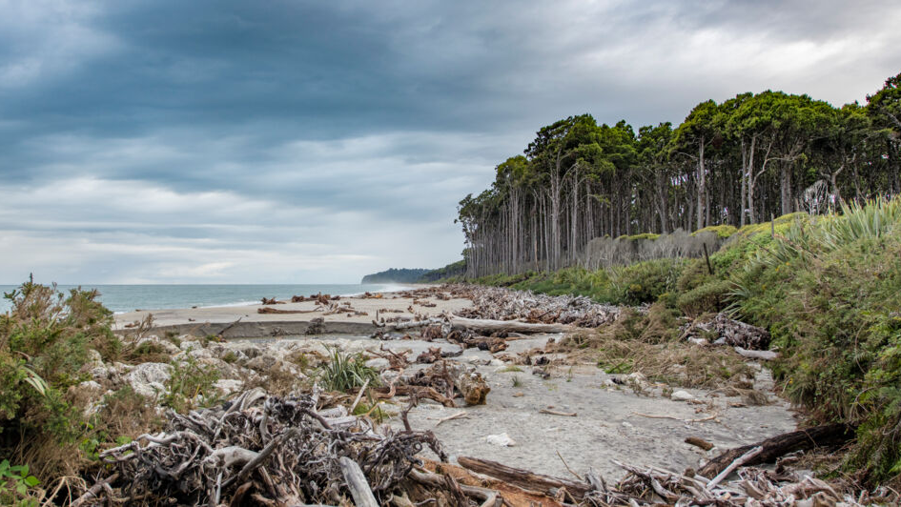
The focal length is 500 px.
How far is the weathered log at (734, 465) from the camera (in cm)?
330.4
